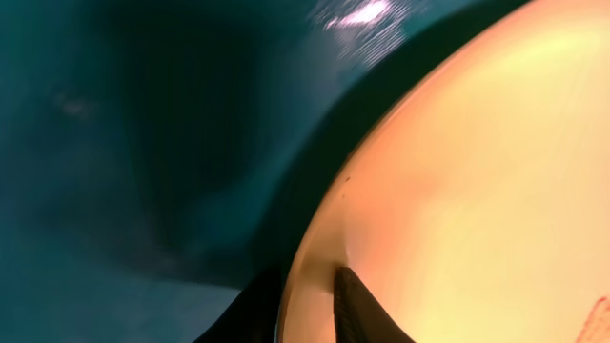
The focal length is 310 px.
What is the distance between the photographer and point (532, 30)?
0.08 m

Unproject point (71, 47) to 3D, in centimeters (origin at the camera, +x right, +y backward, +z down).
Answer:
(-4.9, -6.4, -2.6)

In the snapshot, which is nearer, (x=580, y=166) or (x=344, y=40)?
(x=344, y=40)

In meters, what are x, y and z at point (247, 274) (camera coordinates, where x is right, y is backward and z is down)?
(-0.017, -0.090, 0.030)

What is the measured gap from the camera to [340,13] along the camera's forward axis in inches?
2.76

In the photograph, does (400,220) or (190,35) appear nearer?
(190,35)

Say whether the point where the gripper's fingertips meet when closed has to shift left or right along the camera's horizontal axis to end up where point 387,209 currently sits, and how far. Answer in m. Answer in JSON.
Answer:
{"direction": "right", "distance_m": 0.024}

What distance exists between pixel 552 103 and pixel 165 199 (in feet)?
0.36

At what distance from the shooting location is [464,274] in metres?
0.10

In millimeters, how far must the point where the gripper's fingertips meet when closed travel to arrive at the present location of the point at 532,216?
77

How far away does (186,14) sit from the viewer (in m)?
0.07

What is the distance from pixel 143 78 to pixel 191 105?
0.01 metres

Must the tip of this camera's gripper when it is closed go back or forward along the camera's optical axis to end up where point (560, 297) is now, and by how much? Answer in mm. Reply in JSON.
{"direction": "forward", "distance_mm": 21}

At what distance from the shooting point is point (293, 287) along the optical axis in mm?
91

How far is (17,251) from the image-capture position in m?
0.08

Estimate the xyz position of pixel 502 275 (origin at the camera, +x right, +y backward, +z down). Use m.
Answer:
(0.068, -0.107, 0.036)

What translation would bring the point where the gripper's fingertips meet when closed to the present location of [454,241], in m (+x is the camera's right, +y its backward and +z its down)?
(0.048, -0.002, -0.012)

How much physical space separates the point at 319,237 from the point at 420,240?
0.03m

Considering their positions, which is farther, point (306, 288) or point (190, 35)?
point (306, 288)

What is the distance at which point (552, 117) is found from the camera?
0.09 meters

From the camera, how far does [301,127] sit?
0.08m

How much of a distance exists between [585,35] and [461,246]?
6.7cm

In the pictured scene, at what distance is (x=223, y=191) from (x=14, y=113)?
47mm

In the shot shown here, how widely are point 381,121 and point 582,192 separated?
0.249 feet

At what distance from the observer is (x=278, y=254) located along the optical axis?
0.09 meters
